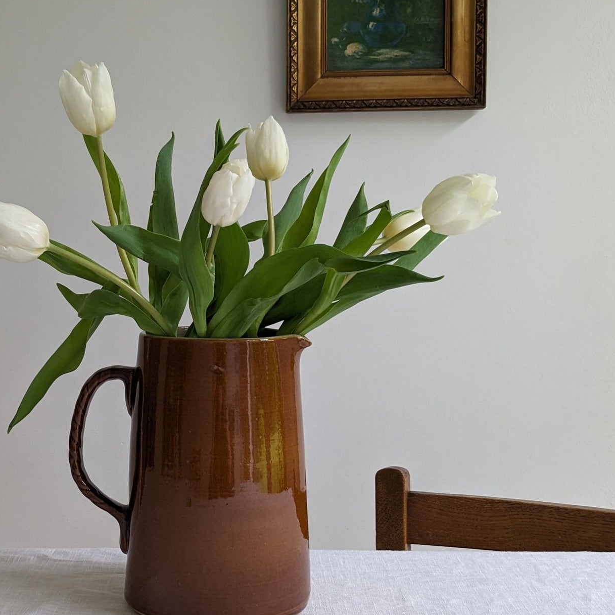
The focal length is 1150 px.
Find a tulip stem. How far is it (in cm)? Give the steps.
Location: (113, 215)
Edges: (98, 136), (136, 290)
Span in the image = √((136 - 98)² + (290 - 136)²) = 159 px
Real span ≈ 13.5 cm
Depth = focal length · real span / span in the image = 1150 · 13.5 / 159 = 97.6 cm
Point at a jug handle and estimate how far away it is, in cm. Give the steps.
Location: (79, 444)
Edges: (99, 371), (124, 552)
Span in the image = √((124 - 99)² + (552 - 371)²) = 183 px
Real span ≈ 15.8 cm
Depth = focal length · real span / span in the image = 1150 · 15.8 / 183 = 99.3 cm
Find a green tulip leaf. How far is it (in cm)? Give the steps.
Location: (198, 244)
Edges: (198, 335), (239, 129)
Span in the image = √((239 - 198)² + (335 - 129)²) = 210 px
Real span ≈ 16.6 cm
Depth = focal length · real span / span in the image = 1150 · 16.6 / 210 = 90.9 cm
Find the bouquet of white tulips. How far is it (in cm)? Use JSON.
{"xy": [225, 241], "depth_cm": 93.4}
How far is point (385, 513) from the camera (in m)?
1.279
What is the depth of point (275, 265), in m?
0.907
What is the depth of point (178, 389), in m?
0.935
